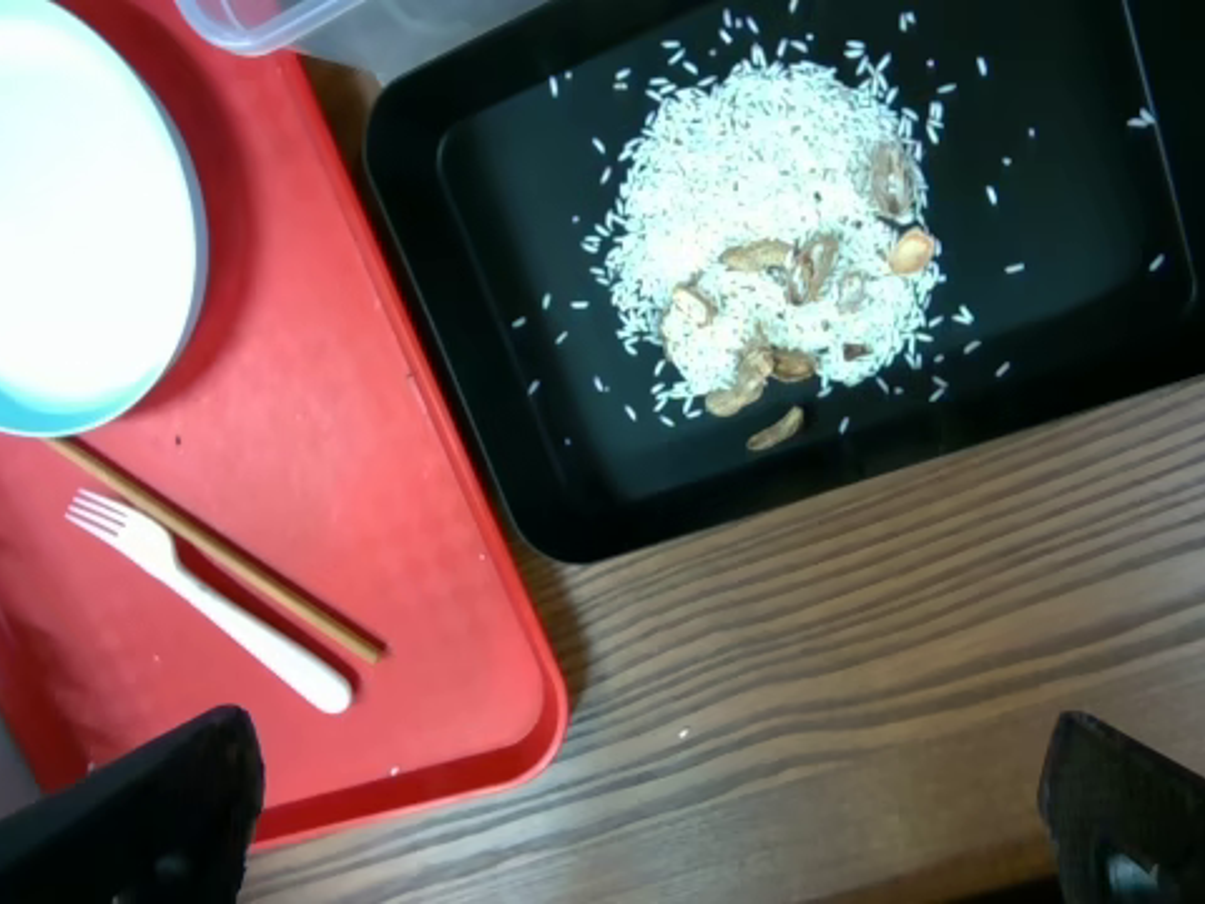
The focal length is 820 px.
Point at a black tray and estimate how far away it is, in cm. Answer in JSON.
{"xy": [1123, 197], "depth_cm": 28.2}
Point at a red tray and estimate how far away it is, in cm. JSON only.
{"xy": [292, 435], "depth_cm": 36.1}
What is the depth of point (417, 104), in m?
0.293
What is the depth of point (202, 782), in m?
0.082
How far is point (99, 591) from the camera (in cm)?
40.0
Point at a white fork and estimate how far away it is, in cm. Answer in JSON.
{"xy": [101, 516], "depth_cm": 38.5}
